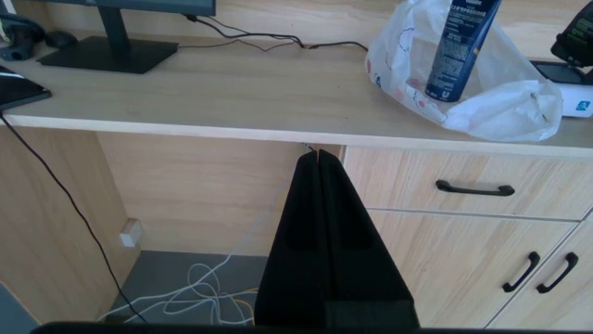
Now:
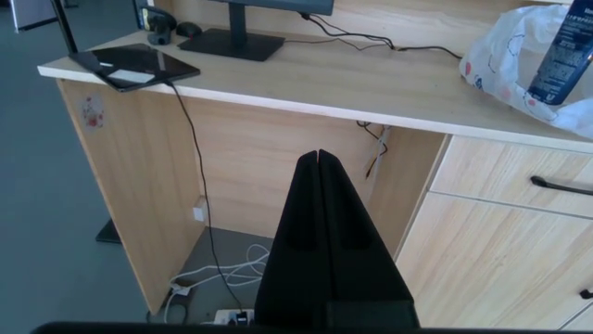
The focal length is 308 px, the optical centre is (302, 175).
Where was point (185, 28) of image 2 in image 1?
[53, 38]
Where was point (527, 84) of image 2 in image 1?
[425, 81]
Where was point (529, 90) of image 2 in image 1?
[426, 88]
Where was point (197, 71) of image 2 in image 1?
[46, 94]
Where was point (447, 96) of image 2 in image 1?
[347, 99]
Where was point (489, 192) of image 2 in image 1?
[398, 201]
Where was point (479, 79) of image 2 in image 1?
[378, 78]
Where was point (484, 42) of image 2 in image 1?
[381, 36]
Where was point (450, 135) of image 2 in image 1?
[345, 146]
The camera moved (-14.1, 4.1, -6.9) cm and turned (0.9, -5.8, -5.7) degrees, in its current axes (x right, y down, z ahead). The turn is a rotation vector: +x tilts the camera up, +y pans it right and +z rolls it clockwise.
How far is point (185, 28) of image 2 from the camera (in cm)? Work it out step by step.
Match in image 1: (53, 38)
Lens distortion: too large to triangulate
Depth ≈ 79.3 cm
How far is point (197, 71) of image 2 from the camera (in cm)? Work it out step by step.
Match in image 1: (46, 94)
Lens distortion: too large to triangulate
Depth ≈ 59.4 cm
